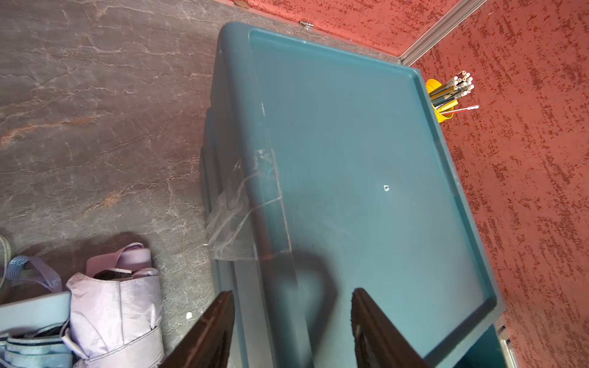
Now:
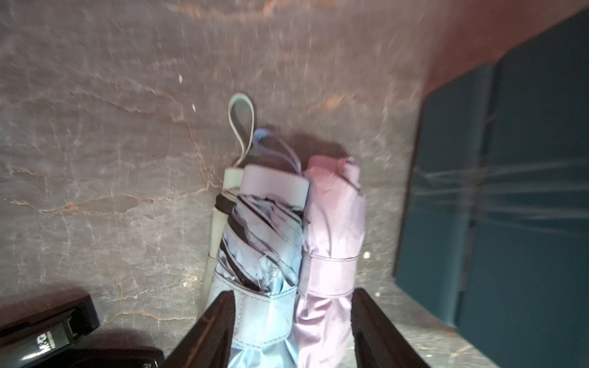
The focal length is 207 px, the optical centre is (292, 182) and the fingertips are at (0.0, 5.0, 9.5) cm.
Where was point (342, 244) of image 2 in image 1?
[115, 334]
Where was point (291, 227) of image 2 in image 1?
[29, 355]
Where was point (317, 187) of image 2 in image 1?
[74, 295]
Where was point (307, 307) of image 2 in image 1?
out of view
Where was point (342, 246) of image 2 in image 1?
[116, 335]
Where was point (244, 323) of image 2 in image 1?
out of view
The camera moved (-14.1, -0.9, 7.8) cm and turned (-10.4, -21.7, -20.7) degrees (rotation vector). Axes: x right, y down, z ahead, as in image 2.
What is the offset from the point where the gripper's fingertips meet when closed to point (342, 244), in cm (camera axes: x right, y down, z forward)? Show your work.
In image 1: (115, 334)
Lens distortion: small
Without the rotation = (115, 334) rotated by (10.4, 21.7, 20.7) degrees = (205, 219)
Disparity in x = 205 − 342 = -137 px
Pixels from centre = 205 − 292 = -87 px
Depth = (focal length × move right − pixels from centre × move ahead) / disparity = (207 × (-14.1) − (-87) × 7.8) / (-137) = (-2918.7 − (-678.6)) / (-137) = -2240.1 / (-137) = 16.4 cm
Right of the camera ≈ 4.0 cm
Down from the camera ≈ 4.6 cm
Offset = (right, down, depth) − fingertips = (4.0, 4.6, 16.4) − (0.0, 5.0, 9.5) = (4.0, -0.4, 6.9) cm
Between the fingers? no
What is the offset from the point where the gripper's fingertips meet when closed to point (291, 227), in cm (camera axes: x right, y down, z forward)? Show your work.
In image 1: (29, 355)
Lens distortion: small
Without the rotation = (29, 355) rotated by (10.4, 21.7, 20.7) degrees = (161, 207)
Disparity in x = 161 − 291 = -130 px
Pixels from centre = 161 − 292 = -131 px
Depth = (focal length × move right − pixels from centre × move ahead) / disparity = (207 × (-14.1) − (-131) × 7.8) / (-130) = (-2918.7 − (-1021.8)) / (-130) = -1896.9 / (-130) = 14.6 cm
Right of the camera ≈ -0.1 cm
Down from the camera ≈ 3.0 cm
Offset = (right, down, depth) − fingertips = (-0.1, 3.0, 14.6) − (0.0, 5.0, 9.5) = (-0.1, -2.0, 5.1) cm
Between the fingers? no
